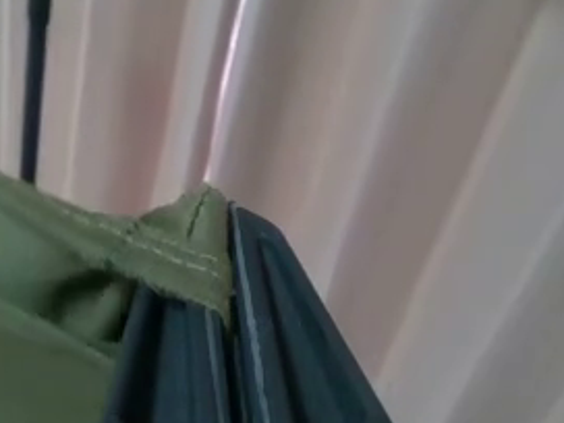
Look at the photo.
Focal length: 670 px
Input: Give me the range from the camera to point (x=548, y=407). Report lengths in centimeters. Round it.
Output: 79 cm
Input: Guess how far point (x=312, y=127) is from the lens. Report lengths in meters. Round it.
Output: 0.79 m
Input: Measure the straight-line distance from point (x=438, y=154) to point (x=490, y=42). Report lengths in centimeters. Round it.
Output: 12 cm
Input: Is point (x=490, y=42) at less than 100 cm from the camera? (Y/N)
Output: Y
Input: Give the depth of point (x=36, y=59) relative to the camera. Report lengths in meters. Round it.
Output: 0.79 m
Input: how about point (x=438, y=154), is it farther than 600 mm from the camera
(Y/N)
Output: Y
